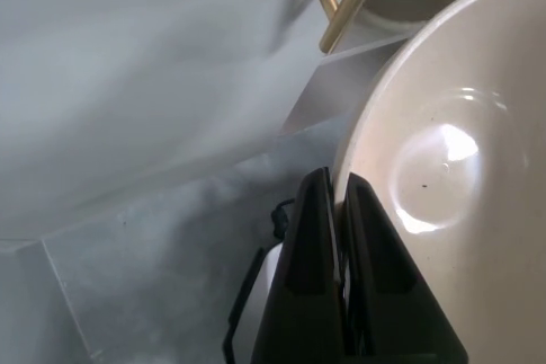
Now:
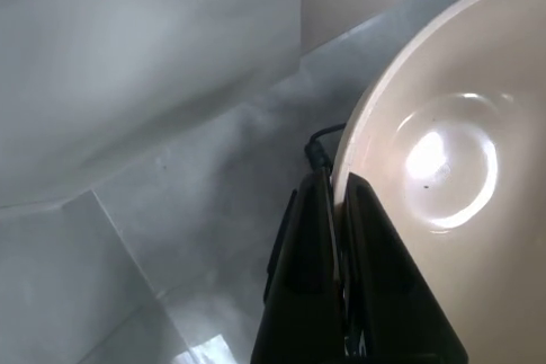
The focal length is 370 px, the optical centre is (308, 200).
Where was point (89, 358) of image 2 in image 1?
out of view
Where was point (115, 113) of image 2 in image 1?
[134, 164]
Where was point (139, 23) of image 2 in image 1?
[203, 102]
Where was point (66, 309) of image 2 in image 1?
[14, 355]
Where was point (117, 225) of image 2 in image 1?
[62, 278]
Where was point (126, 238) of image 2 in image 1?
[69, 291]
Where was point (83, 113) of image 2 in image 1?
[117, 160]
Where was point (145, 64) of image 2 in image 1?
[183, 130]
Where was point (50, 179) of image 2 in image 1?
[37, 217]
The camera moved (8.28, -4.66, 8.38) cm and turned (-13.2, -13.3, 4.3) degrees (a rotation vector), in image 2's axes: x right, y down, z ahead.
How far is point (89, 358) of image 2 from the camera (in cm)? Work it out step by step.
Same point in image 1: out of view, so can't triangulate
Estimated depth ≈ 49.7 cm
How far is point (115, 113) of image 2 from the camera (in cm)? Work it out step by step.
Same point in image 1: (134, 164)
Lens distortion: small
With the camera's turn undone = (134, 164) rotated by (13.2, 13.3, -4.3) degrees = (220, 90)
Shift in x = 220 − 115 = 105 px
Pixels from centre = 220 − 308 = -88 px
Depth = (focal length × move right − pixels from centre × move ahead) ÷ shift = (370 × 8.28 − (-88) × 8.38) ÷ 105 = (3063.6 − (-737.44)) ÷ 105 = 3801.04 ÷ 105 = 36.2 cm
